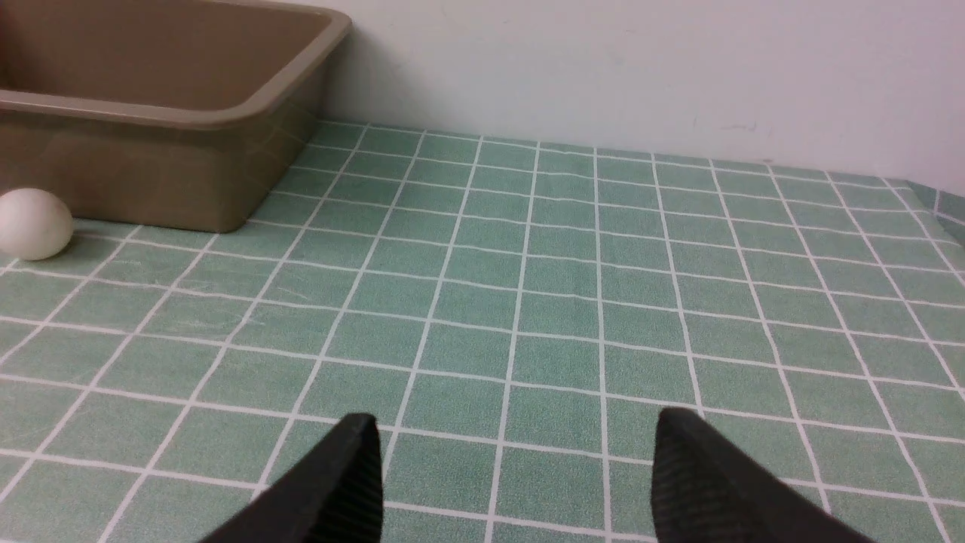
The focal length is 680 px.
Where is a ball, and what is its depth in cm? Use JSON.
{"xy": [35, 213], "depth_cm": 37.5}
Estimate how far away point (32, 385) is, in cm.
31.3
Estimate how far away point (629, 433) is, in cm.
31.8
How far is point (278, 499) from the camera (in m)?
0.087
